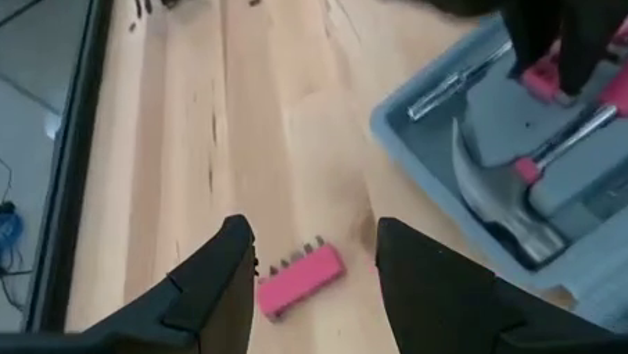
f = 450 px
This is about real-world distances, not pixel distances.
From the spot at pixel (x=287, y=243) to the spot at pixel (x=101, y=121) it is 23.6 cm.
The spot at pixel (x=107, y=47) appears at a camera distance of 44.6 cm.
The spot at pixel (x=161, y=32) lies at roughly 41.6 cm from the camera.
In this photo, of the spot at pixel (x=129, y=293) and the spot at pixel (x=2, y=321), the more distant one is the spot at pixel (x=2, y=321).
